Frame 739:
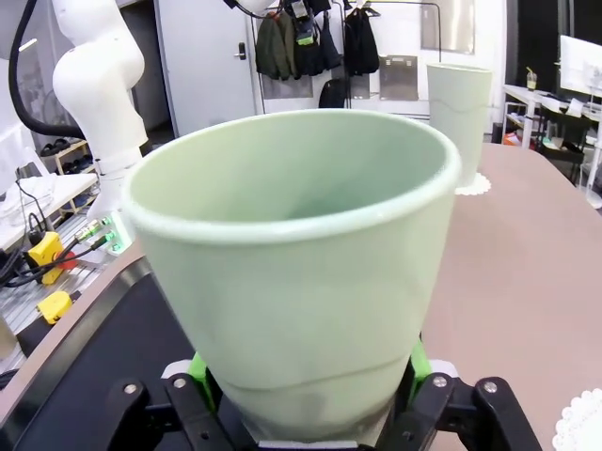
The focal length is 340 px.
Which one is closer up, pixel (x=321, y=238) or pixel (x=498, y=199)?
pixel (x=321, y=238)

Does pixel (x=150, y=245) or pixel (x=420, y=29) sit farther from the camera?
pixel (x=420, y=29)

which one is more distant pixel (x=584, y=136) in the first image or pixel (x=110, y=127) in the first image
pixel (x=584, y=136) in the first image

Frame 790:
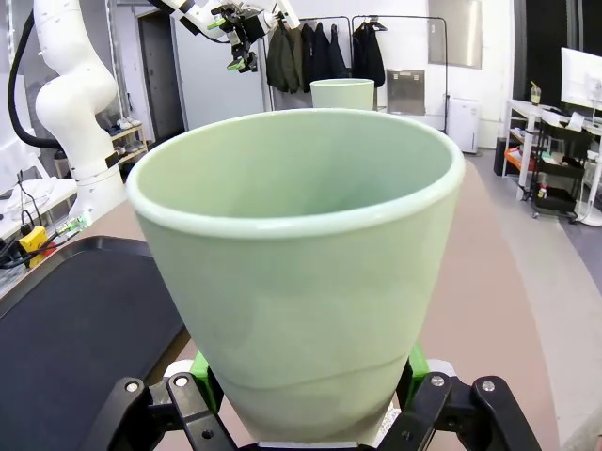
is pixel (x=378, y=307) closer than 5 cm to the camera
no

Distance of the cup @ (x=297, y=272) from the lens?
6.1 cm

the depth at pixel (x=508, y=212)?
217.0 cm

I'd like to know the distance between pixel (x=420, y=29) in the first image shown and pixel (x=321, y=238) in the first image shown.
385.5 cm

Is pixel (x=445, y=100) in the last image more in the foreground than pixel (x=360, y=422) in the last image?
no

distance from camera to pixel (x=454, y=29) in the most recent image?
286.2 cm

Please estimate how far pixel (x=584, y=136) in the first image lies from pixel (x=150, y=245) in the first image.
289.6 cm

